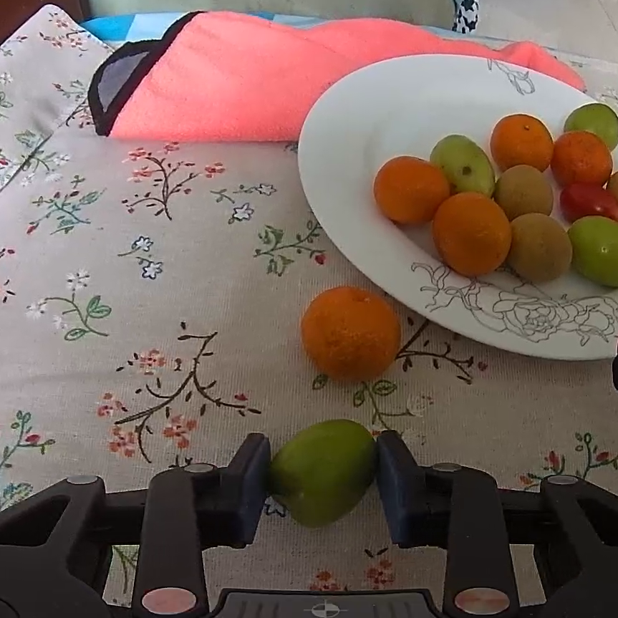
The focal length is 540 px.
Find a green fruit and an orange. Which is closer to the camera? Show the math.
Green fruit: pixel (324, 470), depth: about 13.2 cm
Orange: pixel (352, 334), depth: about 16.9 cm
Depths: 13.2 < 16.9
Answer: green fruit
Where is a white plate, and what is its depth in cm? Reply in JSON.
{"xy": [392, 107], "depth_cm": 26.5}
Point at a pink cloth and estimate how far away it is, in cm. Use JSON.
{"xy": [233, 78], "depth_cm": 26.0}
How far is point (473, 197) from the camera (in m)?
0.196
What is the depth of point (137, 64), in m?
0.247
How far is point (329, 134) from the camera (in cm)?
24.2
